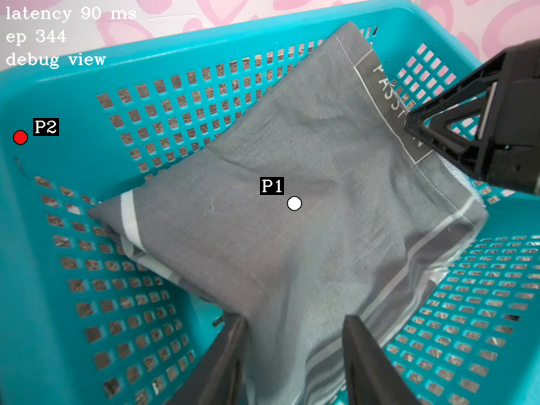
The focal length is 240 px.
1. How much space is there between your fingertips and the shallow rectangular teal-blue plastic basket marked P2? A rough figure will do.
approx. 16 cm
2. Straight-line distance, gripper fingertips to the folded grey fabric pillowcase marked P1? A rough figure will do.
approx. 10 cm
